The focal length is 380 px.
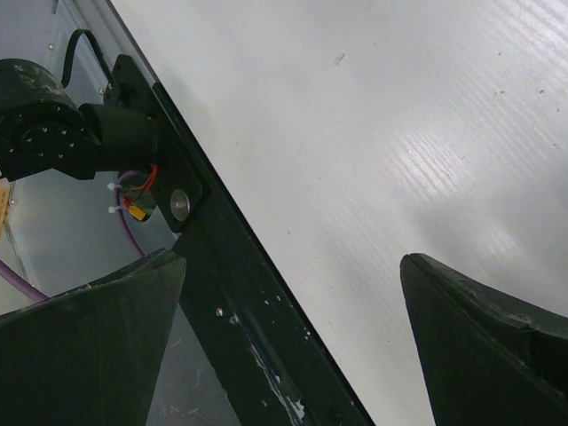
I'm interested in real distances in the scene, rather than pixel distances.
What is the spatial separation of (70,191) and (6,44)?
21.0cm

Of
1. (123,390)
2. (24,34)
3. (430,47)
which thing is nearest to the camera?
(123,390)

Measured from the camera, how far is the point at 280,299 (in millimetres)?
308

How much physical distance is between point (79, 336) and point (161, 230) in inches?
13.49

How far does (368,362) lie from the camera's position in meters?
0.259

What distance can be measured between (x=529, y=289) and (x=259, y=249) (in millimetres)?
193

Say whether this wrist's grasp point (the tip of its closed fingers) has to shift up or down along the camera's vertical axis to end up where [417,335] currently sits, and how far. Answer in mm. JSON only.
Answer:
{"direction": "down", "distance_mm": 25}

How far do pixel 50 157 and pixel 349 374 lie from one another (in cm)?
28.1

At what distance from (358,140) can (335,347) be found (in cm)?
14.7

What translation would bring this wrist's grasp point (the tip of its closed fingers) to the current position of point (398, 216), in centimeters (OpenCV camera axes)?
(6.8, -1.6, 8.4)

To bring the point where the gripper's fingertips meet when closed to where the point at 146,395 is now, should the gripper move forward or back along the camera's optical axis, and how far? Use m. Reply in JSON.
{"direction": "back", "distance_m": 0.032}

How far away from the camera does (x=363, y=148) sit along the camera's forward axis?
0.244m

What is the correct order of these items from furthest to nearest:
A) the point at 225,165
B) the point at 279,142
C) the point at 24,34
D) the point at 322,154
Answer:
the point at 24,34 → the point at 225,165 → the point at 279,142 → the point at 322,154

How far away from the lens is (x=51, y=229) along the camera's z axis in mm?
636

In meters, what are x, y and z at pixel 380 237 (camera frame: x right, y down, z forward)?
(0.062, 0.016, 0.243)

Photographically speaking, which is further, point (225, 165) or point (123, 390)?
point (225, 165)

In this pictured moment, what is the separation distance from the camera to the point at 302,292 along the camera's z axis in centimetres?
29.1

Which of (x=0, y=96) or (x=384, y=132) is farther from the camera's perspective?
(x=0, y=96)

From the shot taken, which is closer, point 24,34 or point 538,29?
point 538,29

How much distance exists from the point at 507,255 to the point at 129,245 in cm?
40.5

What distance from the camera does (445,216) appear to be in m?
0.214

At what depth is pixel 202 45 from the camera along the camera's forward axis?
33.7 cm

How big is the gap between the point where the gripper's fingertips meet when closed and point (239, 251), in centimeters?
18.9

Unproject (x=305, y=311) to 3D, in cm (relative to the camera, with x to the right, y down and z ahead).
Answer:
(1.7, 7.5, 29.1)

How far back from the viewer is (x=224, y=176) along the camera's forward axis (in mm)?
336

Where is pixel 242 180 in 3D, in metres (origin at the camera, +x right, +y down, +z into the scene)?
(-0.034, -0.027, 0.321)

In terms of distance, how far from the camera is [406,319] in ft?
0.776
